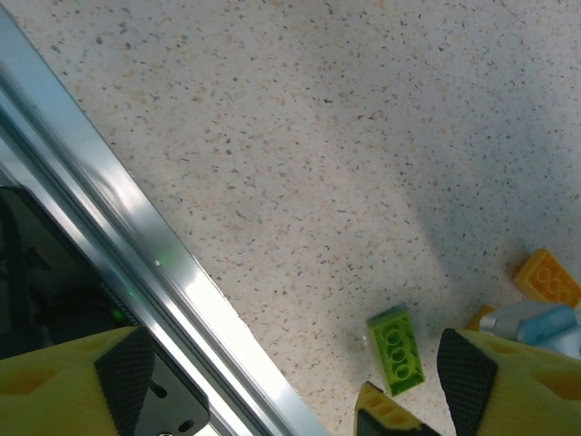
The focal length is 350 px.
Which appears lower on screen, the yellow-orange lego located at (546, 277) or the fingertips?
The fingertips.

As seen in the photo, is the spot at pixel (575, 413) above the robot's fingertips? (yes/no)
No.

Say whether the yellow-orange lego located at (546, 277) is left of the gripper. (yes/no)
No.

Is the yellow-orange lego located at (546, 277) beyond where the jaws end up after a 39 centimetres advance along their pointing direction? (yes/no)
No.

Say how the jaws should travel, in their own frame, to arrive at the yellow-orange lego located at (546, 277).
Right by 20.6 centimetres, then down by 10.1 centimetres, then forward by 17.0 centimetres.

